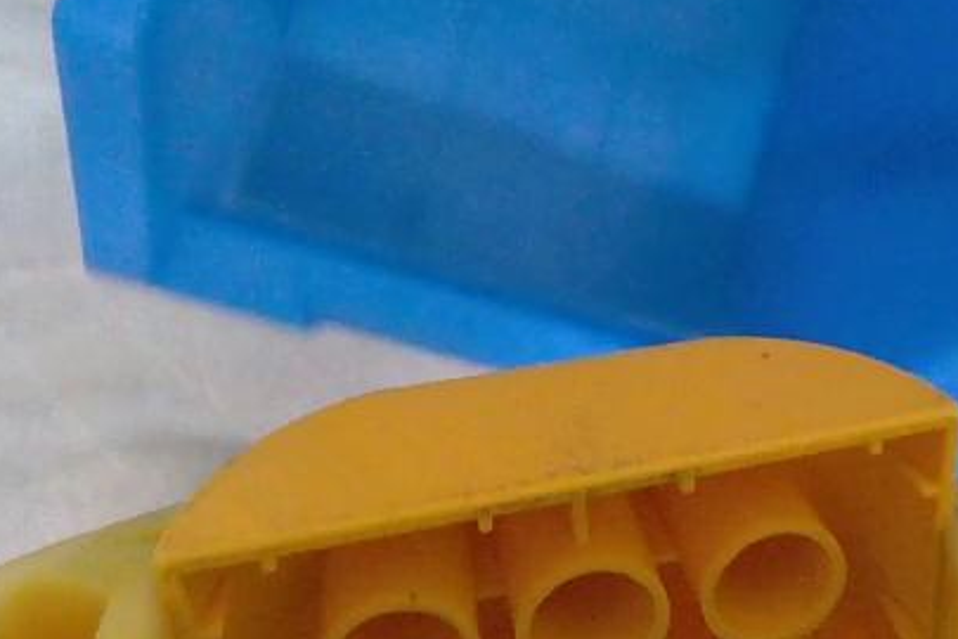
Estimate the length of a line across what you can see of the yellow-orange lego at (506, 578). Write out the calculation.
Physical span ≈ 6.1 cm
Edge pixels: (174, 631), (951, 507)
Apparent span = √((951 - 174)² + (631 - 507)²) = 787 px
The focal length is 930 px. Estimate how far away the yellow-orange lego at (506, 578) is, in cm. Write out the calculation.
Depth = focal length × physical span / apparent span = 930 × 6.1 / 787 = 7.2 cm
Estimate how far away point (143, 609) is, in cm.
6.7
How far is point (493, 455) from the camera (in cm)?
7.2
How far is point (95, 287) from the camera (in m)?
0.216
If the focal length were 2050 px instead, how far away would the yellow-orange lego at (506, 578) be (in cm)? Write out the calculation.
Depth = focal length × physical span / apparent span = 2050 × 6.1 / 787 = 15.9 cm
